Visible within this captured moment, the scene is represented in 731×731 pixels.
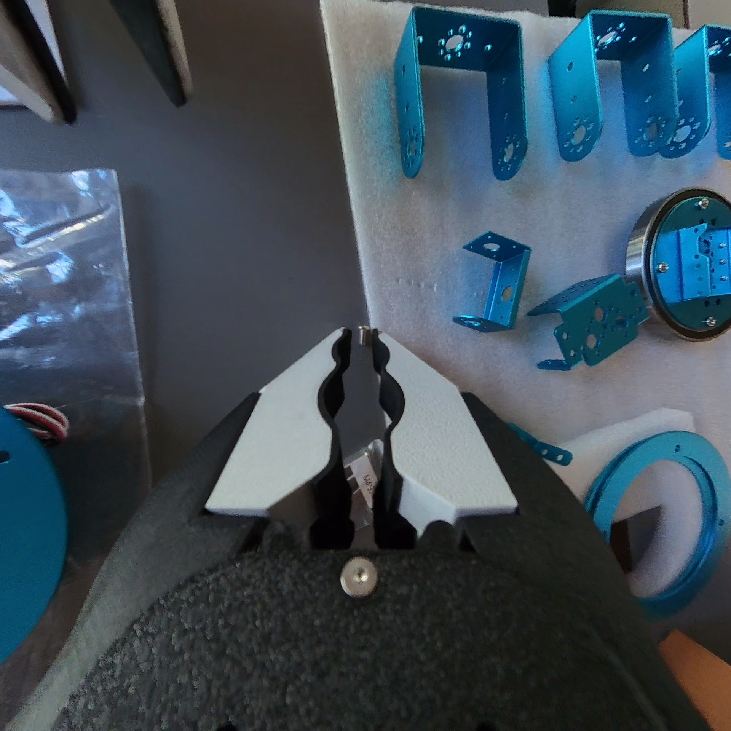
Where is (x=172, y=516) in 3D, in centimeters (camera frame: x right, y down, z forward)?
(-3.9, 3.1, 6.2)

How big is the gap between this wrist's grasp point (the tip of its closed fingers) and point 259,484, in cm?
9.7

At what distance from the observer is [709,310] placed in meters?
0.19

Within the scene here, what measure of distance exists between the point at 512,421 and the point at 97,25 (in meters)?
0.28

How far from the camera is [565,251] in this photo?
18.7cm

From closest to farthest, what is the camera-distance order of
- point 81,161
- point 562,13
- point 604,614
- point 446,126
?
point 604,614
point 81,161
point 446,126
point 562,13

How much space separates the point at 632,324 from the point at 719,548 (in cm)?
16.9

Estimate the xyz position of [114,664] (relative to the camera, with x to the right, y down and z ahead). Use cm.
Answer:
(-3.4, 4.0, 4.1)

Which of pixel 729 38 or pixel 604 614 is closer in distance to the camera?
pixel 604 614

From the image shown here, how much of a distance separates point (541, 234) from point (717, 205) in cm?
11.4

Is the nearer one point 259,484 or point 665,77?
point 259,484

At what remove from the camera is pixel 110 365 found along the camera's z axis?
137mm

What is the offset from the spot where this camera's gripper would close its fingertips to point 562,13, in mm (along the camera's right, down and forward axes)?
(121, -201, 36)

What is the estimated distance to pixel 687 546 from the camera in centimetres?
20.1

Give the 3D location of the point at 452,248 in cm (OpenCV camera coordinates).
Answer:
(4.8, -6.5, 17.1)

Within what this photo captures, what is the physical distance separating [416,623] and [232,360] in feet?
0.44

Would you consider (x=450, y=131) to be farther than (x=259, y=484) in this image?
Yes

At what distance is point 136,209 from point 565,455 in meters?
0.24

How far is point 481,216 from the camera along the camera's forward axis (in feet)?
0.57

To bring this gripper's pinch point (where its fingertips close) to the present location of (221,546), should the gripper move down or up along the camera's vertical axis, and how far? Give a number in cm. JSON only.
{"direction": "down", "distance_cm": 4.9}

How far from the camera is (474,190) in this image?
0.17m

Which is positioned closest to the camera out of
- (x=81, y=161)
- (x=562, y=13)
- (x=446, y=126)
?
(x=81, y=161)

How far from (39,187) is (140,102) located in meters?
0.06

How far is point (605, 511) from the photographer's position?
0.17 meters

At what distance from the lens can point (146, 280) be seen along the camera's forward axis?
140mm

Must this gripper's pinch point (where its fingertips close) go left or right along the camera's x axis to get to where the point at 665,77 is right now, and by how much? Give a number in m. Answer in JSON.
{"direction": "right", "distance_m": 0.171}

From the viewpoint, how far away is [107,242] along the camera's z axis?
0.14 m
